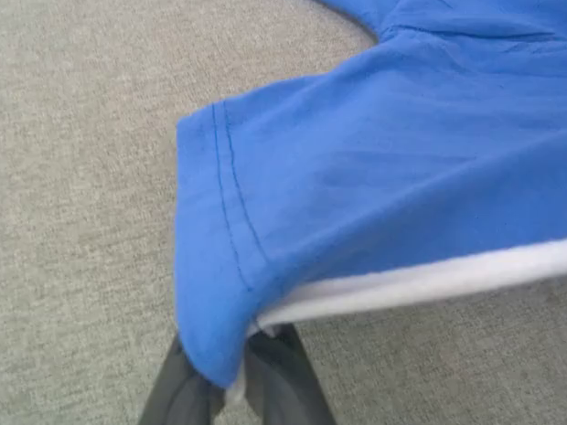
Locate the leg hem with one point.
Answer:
[206, 199]

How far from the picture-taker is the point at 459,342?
15.3cm

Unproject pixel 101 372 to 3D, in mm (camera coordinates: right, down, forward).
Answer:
(-59, 52, 141)

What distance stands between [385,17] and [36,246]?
0.19 metres

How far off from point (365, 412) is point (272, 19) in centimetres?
19.2

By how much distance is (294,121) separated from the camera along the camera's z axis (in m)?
0.17

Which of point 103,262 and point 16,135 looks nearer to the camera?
point 103,262

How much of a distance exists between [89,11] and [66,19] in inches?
0.53

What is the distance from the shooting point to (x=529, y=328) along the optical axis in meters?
0.16

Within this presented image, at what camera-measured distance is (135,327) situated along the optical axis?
149mm

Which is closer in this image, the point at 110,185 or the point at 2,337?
the point at 2,337

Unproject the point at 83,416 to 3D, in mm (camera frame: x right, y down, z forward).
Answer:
(-62, 63, 134)

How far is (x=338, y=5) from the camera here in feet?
0.77

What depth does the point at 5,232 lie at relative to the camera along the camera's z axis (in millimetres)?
166

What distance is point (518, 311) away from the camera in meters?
0.16

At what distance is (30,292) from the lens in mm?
154

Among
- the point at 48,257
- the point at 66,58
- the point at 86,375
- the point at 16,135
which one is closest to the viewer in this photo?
the point at 86,375
